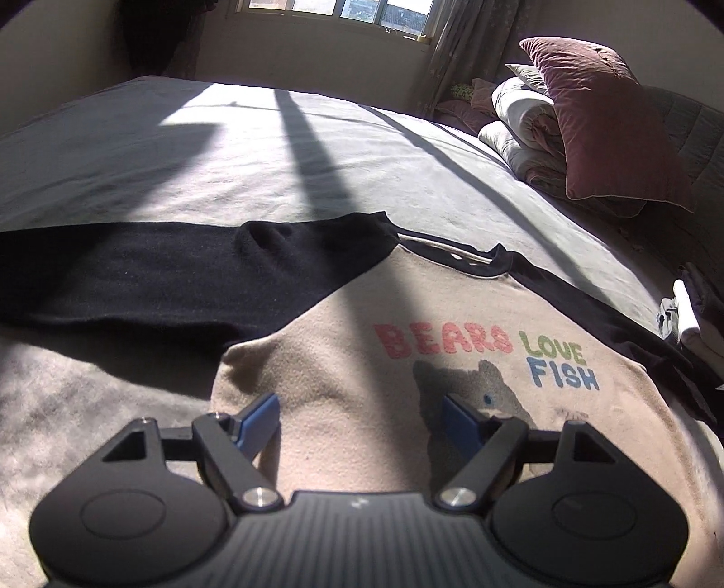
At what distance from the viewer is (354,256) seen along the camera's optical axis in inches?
10.41

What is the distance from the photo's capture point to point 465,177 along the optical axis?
2.003ft

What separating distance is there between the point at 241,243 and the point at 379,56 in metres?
2.337

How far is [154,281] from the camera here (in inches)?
7.59

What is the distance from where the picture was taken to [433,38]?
1.682m

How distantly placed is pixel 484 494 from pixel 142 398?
152 mm

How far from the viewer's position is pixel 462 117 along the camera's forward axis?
5.115ft

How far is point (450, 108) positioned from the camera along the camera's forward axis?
5.576 ft

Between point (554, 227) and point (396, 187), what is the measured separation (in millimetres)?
319

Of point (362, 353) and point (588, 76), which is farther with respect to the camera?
point (588, 76)

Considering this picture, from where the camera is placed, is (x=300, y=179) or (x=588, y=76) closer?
(x=300, y=179)

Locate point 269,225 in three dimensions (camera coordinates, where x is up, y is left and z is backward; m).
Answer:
(0.073, 0.071, -0.252)

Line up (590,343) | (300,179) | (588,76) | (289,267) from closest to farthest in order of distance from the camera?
1. (289,267)
2. (590,343)
3. (300,179)
4. (588,76)

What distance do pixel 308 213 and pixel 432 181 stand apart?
0.960ft

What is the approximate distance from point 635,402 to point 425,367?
0.726 feet

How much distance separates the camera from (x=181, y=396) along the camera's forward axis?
0.474 feet

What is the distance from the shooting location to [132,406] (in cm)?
13.1

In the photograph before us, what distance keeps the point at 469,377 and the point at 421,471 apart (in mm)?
74

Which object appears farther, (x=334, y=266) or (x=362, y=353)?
(x=334, y=266)

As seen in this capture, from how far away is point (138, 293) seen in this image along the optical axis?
0.593 ft

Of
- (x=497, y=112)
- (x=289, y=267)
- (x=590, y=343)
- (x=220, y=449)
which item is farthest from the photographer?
(x=497, y=112)

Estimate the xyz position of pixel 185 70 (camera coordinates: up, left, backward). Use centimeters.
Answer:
(171.2, 120.4, -161.7)

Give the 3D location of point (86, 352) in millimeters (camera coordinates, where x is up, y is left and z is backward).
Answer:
(-18, 150, -140)
